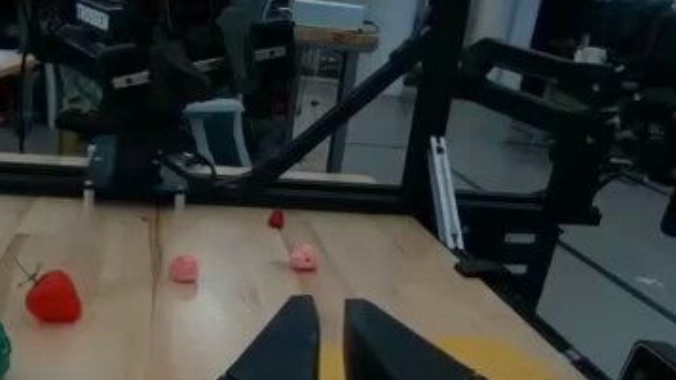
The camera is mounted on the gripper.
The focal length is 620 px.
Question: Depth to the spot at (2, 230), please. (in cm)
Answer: ~58.5 centimeters

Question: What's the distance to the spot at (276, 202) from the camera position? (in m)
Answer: ~0.787 meters

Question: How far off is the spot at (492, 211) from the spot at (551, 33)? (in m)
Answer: ~4.509 meters

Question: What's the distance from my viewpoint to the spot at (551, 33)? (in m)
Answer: ~4.978 meters

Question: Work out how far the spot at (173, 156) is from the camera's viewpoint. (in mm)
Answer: ~782 millimeters

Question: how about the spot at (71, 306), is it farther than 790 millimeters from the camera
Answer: no

